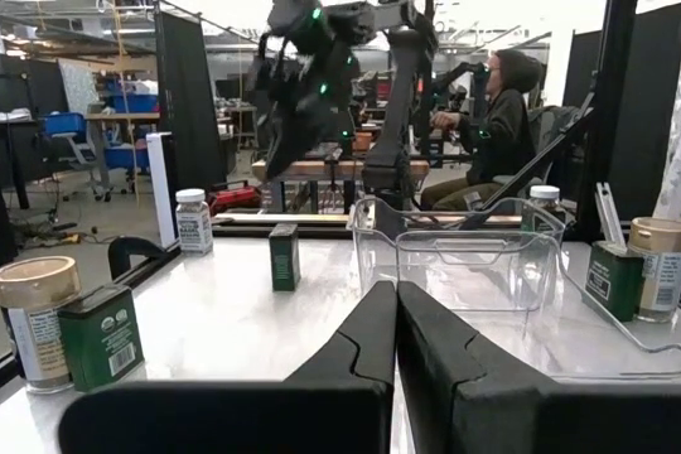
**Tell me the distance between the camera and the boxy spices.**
36.3cm or so.

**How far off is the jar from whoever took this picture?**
68.1cm from the camera.

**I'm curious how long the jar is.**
Somewhere around 11.1cm.

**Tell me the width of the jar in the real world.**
roughly 5.5cm

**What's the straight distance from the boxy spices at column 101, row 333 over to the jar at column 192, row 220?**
Around 34.1cm.

